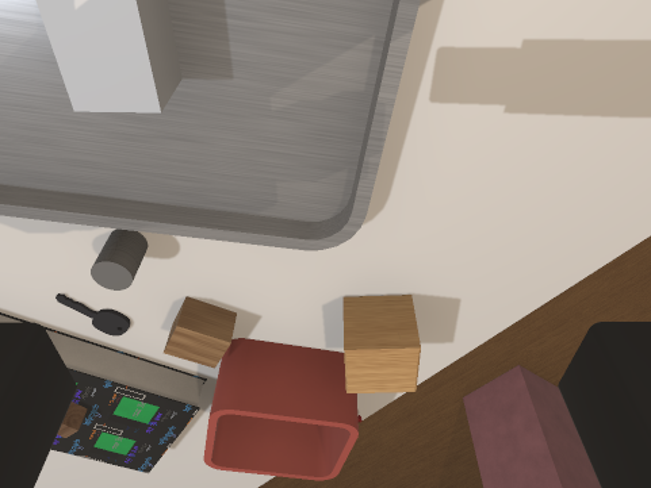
Q1. Depth difference? the cube @ (380,344) vs. the block @ (103,7).
A1. ~11.9 centimetres

Q2. For the bin @ (280,396) and the cap @ (119,260), how much farther from the camera is the first?
A2. ~5.6 centimetres

Q3. Which of the surface at (416,334) and the tray @ (238,112) is the camera farther from?
A3. the surface at (416,334)

Q4. How far from the camera would you say the key @ (100,318) is?
A4. ~33.2 centimetres

Q5. So how far away from us is the surface at (187,292) in this picture?
A5. ~31.9 centimetres

Q6. Determine whether the surface at (623,23) is located at a distance greater than 50 centimetres from the camera. (yes/no)
A6. no

Q7. What is the Euclidean distance between the key @ (100,318) and the cube @ (380,344)?
A7. ~19.2 centimetres

